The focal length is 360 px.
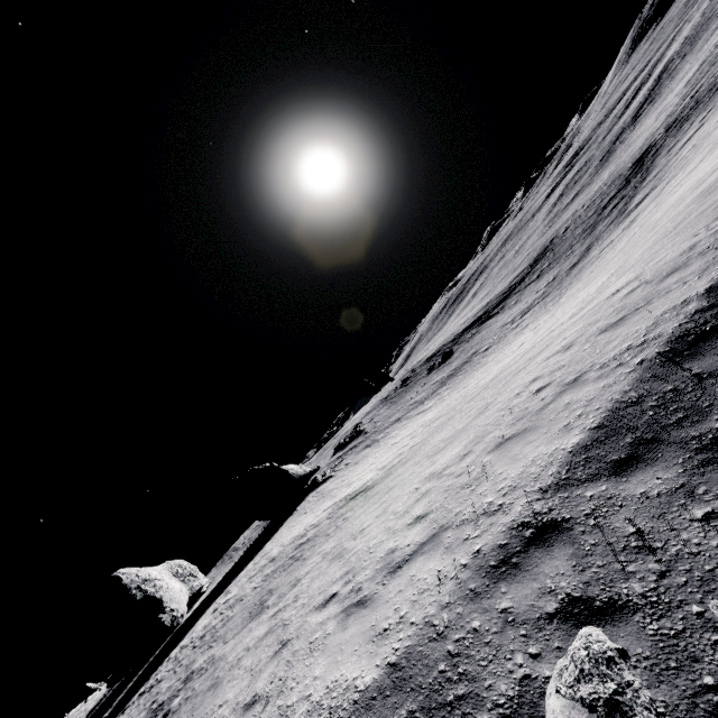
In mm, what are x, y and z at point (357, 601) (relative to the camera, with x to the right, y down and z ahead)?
(-29, 4236, 6262)

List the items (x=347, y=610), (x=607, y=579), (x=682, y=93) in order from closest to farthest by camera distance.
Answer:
(x=607, y=579) < (x=347, y=610) < (x=682, y=93)

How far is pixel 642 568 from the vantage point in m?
3.40

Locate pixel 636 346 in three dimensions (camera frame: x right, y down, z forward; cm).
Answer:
(513, -24, 664)

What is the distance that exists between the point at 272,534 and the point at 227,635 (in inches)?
660

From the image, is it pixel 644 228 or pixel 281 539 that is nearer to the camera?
pixel 644 228

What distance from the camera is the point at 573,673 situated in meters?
2.62

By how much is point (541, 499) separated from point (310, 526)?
17881 millimetres

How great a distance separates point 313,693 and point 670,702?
13.6ft

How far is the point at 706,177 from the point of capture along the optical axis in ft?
50.5

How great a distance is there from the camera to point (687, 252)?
892cm

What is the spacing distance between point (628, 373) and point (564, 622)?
425 centimetres

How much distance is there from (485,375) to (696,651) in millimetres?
20380

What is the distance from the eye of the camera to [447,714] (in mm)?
3398

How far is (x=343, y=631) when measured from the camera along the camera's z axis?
225 inches

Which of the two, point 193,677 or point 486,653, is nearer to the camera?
point 486,653

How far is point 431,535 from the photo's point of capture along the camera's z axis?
6.29 meters

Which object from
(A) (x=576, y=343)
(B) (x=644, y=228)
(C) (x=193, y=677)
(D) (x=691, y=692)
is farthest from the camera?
(B) (x=644, y=228)

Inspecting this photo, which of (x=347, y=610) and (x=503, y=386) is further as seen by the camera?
(x=503, y=386)

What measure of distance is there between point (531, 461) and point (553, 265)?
39540mm

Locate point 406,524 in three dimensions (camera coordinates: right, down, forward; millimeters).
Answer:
(1009, 3500, 7594)

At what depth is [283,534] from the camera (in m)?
25.6

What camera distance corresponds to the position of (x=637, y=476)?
170 inches
